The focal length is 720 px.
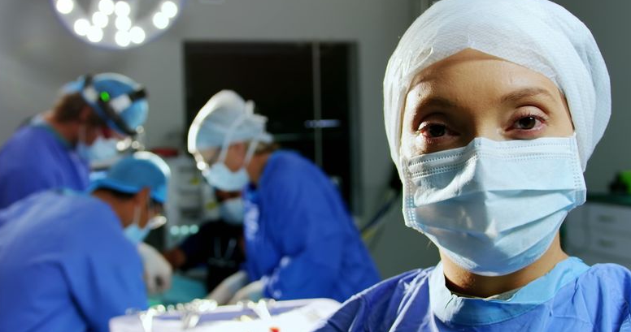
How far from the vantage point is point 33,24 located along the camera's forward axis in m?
3.83

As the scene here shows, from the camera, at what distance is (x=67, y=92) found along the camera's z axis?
3.05m

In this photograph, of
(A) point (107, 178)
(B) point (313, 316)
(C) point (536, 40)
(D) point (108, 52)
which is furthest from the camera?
(D) point (108, 52)

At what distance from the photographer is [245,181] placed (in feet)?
9.38

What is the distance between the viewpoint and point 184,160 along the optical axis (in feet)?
12.8

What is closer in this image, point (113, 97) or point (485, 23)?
point (485, 23)

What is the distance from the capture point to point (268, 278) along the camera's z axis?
254 cm

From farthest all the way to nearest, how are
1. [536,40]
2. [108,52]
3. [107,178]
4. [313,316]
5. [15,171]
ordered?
[108,52], [15,171], [107,178], [313,316], [536,40]

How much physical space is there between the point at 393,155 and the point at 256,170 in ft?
5.93

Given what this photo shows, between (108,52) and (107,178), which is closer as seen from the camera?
(107,178)

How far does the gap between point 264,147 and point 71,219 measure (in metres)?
1.05

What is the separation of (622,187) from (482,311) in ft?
10.3

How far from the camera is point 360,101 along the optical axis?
452 cm

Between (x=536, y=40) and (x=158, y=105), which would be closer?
(x=536, y=40)

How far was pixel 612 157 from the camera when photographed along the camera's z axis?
13.1ft

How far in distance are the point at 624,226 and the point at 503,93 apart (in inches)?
114

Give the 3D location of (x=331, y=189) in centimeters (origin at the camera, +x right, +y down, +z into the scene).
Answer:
(6, 9, 261)

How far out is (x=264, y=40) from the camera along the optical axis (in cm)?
427

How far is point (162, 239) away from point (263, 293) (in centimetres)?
153

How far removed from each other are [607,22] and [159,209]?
257cm

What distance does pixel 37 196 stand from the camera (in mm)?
2124

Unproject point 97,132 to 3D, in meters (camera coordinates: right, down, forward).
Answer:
(-0.90, -0.14, 2.99)

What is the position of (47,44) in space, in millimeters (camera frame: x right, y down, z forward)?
(-1422, -647, 3852)
